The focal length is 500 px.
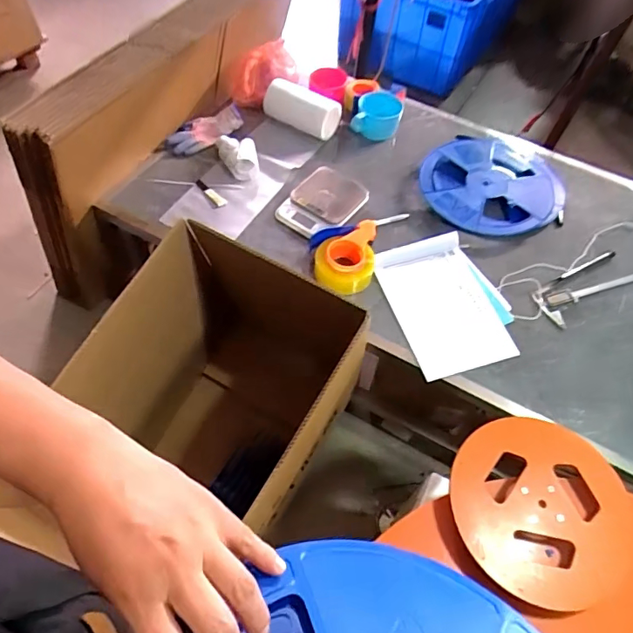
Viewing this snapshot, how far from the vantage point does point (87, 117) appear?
96.4cm

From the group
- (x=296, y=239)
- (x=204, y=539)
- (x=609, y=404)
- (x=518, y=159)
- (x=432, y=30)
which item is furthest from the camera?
(x=432, y=30)

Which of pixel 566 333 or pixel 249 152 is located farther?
pixel 249 152

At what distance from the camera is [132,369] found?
1.257 metres

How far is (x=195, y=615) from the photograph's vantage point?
0.868 ft

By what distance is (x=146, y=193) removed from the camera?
1.164m

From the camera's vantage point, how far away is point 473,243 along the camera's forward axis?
109.7 centimetres

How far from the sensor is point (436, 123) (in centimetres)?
129.5

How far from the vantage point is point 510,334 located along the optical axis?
3.260 ft

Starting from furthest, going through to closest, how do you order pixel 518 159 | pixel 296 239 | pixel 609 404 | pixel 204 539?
pixel 518 159 > pixel 296 239 > pixel 609 404 > pixel 204 539

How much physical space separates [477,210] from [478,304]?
0.780 feet

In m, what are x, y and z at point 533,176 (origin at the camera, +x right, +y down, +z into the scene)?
(0.521, -0.337, 1.201)

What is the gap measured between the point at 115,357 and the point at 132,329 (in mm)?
112

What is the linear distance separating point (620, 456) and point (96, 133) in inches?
45.62

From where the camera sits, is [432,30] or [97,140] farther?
[432,30]

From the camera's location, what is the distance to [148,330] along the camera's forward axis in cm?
117.5

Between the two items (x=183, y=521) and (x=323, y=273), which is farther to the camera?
(x=323, y=273)

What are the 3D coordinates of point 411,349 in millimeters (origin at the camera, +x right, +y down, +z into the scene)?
(185, 63, 966)

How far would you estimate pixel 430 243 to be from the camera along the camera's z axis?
43.05 inches

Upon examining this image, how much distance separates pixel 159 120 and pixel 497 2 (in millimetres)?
1350

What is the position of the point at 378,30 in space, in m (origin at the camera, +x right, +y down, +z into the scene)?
(0.210, -0.961, 1.680)

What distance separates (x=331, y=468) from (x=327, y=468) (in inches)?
0.45

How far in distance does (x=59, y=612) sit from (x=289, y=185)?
0.973 meters
